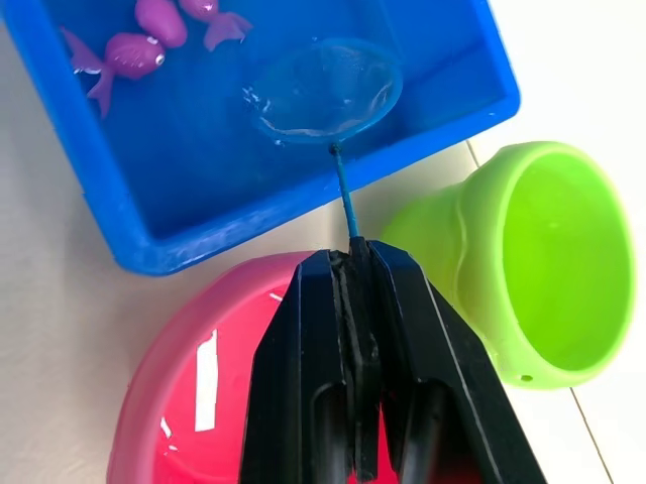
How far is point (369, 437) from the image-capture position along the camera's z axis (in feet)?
0.214

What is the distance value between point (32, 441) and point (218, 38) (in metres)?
0.194

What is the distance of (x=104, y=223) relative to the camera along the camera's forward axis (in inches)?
4.63

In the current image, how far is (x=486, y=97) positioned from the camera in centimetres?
20.5

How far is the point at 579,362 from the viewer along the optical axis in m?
0.188

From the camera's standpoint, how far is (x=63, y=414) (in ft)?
0.531

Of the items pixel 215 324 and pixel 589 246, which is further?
pixel 589 246

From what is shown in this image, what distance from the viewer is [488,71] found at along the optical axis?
0.674 feet

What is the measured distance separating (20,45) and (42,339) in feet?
0.368

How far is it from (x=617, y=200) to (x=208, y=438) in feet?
0.790

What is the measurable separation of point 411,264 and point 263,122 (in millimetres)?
142

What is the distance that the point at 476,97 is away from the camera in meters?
0.210

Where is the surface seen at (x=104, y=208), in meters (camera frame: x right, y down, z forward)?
(-0.064, -0.009, 0.117)

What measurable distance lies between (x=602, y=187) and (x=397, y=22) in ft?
0.486

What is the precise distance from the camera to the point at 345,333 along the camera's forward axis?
67mm

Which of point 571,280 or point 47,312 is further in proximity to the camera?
point 571,280

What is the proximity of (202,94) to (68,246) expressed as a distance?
9.2cm

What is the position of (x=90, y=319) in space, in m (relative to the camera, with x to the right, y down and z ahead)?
(-0.098, 0.035, 0.170)

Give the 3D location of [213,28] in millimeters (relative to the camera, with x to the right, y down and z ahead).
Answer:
(-52, -102, 194)

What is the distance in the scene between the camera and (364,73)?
18.5 cm
